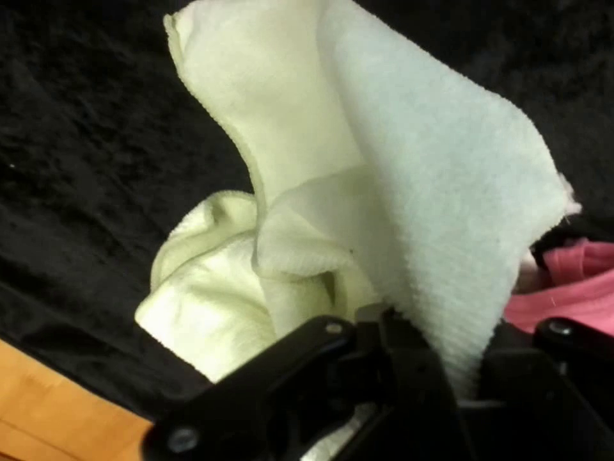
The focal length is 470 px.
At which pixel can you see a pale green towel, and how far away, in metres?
(449,153), 0.126 metres

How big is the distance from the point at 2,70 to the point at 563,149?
0.317 meters

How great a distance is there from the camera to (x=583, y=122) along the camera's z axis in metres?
0.266

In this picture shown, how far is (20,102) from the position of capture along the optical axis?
0.266 metres

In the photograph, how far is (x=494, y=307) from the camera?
0.390 feet

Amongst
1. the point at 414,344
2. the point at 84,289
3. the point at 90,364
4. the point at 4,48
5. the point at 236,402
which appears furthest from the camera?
the point at 90,364

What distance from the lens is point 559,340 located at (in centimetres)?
11.3

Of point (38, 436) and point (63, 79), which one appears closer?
point (63, 79)

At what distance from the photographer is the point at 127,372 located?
1.126 ft

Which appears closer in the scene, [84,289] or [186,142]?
[186,142]

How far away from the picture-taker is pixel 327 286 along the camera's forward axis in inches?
6.53

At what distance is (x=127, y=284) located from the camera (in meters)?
0.314

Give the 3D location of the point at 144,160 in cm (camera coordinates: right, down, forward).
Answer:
(-9.4, -4.1, 27.9)

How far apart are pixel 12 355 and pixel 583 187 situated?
40.1 cm

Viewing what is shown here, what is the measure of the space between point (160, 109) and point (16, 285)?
0.509 feet

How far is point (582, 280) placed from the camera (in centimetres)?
24.3

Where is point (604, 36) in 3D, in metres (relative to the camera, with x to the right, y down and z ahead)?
(0.160, -0.105, 0.246)

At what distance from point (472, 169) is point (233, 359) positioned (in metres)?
0.110
